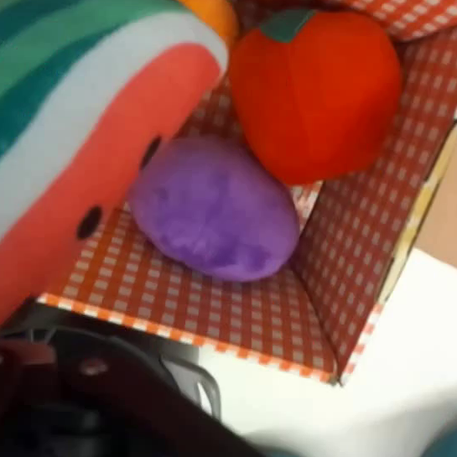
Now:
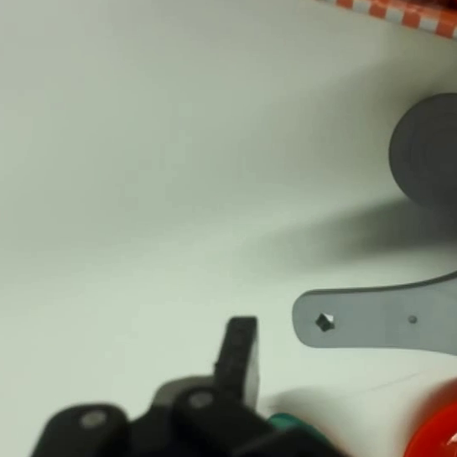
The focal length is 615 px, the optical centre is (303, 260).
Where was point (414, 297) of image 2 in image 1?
hidden
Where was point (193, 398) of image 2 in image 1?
on the gripper
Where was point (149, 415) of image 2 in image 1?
on the gripper
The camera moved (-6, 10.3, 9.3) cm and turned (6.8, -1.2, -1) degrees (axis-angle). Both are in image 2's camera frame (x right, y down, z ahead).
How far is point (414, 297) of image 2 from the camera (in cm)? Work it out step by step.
Match in image 1: hidden, so can't triangulate
Depth by eye ≈ 23.4 cm
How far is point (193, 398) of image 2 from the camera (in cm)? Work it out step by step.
Match in image 1: it moves with the camera, so can't triangulate
Depth by eye ≈ 11.4 cm
